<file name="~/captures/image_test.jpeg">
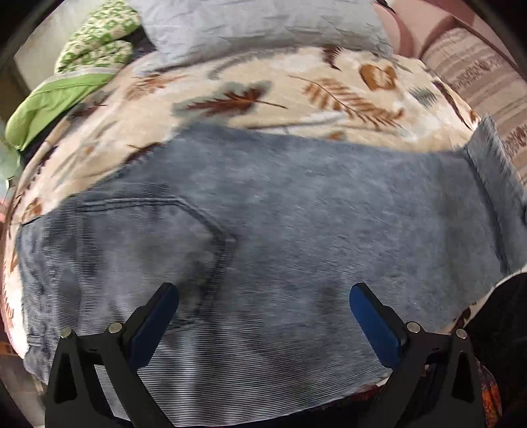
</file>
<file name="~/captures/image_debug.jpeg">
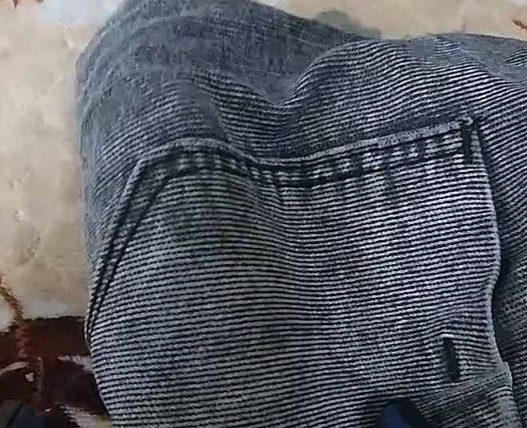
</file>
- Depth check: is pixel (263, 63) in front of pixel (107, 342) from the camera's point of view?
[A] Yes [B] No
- B
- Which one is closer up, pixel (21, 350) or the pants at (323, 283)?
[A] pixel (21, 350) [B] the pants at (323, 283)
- B
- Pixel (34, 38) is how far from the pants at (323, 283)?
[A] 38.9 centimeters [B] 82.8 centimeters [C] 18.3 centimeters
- C
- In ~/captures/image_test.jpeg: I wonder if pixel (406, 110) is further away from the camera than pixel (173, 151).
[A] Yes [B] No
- A
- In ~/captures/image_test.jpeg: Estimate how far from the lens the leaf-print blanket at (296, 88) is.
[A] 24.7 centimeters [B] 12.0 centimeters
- A
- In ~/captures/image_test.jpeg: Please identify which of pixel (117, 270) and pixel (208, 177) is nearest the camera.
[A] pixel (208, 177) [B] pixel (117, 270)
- B
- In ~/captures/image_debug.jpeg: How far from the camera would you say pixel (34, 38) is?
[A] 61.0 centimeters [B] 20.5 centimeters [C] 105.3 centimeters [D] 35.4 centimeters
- B
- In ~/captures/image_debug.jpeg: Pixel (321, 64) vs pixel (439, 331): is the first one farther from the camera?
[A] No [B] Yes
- B
